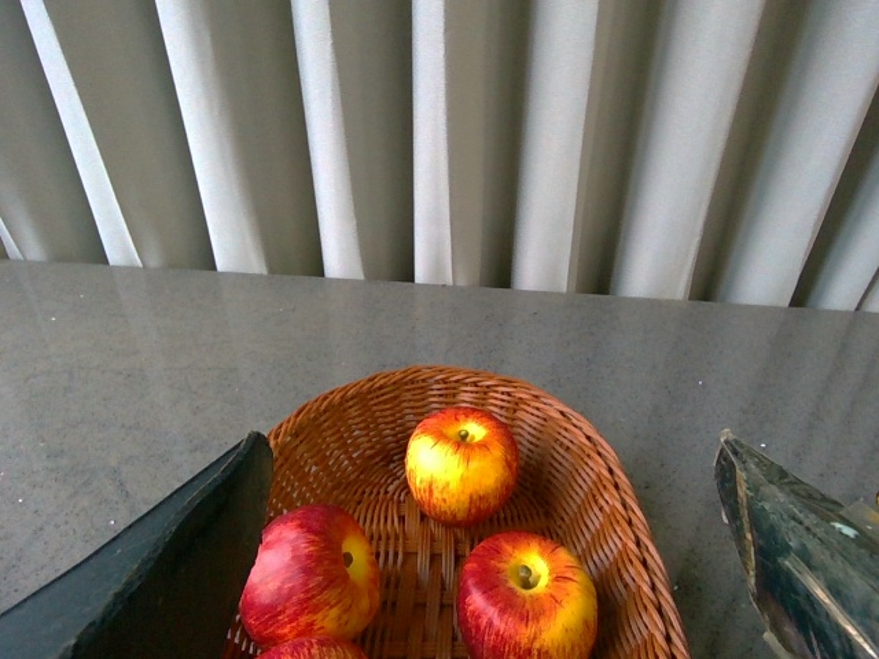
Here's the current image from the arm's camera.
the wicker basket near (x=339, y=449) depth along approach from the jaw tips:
0.228 m.
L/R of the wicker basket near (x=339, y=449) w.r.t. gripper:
Left.
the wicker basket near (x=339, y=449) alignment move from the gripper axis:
0.080 m to the left, 0.201 m down.
